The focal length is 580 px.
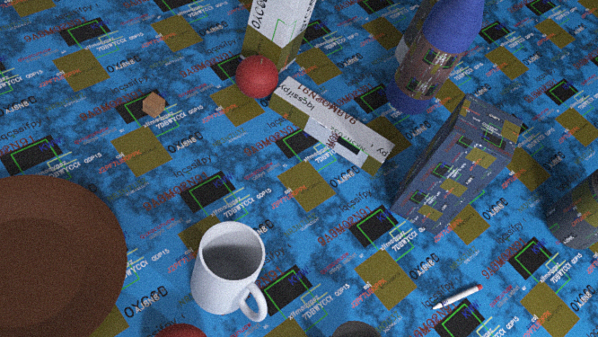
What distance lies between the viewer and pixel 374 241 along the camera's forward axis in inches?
32.74

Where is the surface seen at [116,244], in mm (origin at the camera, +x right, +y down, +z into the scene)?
(-228, 95, 711)

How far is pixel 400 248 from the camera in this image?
83.6 cm

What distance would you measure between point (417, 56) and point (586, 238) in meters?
0.367

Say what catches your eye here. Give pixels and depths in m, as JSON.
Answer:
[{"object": "bottle", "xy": [444, 38], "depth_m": 0.840}, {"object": "block", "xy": [153, 105], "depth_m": 0.833}, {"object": "box", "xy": [282, 8], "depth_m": 0.831}]

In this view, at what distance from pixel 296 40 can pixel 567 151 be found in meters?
0.510

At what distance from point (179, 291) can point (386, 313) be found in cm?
27.4

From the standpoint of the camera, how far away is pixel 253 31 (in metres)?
0.898

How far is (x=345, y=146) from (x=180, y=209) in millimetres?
266

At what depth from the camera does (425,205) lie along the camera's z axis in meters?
0.822

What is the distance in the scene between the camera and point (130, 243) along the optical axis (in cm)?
73.8

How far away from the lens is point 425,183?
0.790 metres

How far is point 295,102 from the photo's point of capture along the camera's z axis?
883 millimetres

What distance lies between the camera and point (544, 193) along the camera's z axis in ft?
3.150

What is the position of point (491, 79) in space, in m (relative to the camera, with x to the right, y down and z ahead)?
(0.355, -0.164, 1.080)
